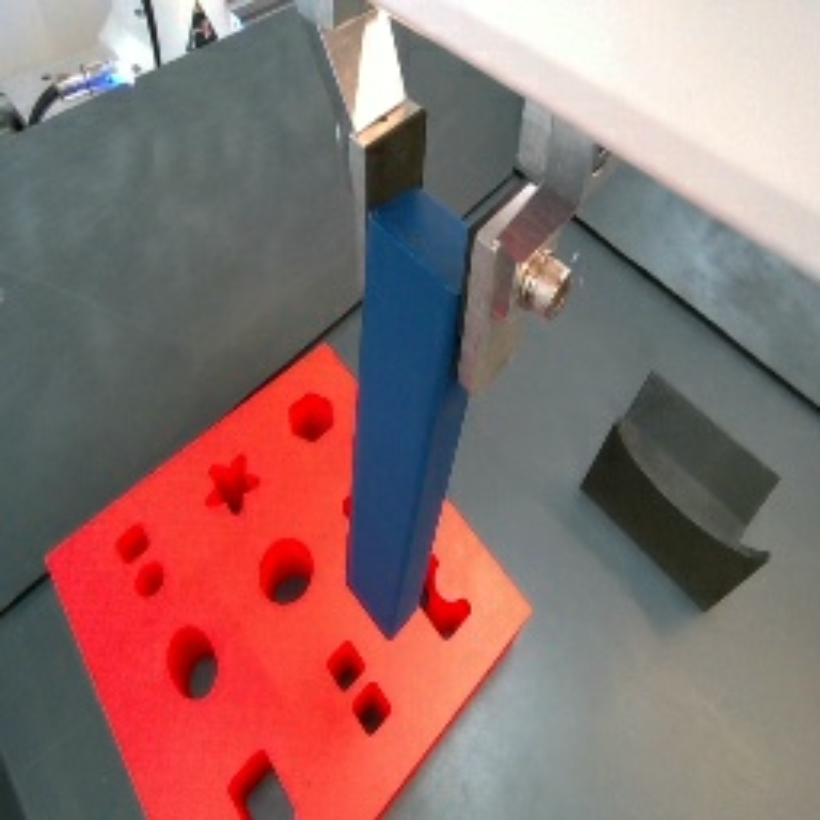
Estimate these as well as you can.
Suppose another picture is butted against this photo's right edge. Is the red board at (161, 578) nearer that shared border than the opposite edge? No.
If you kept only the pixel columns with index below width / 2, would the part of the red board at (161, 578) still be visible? Yes.
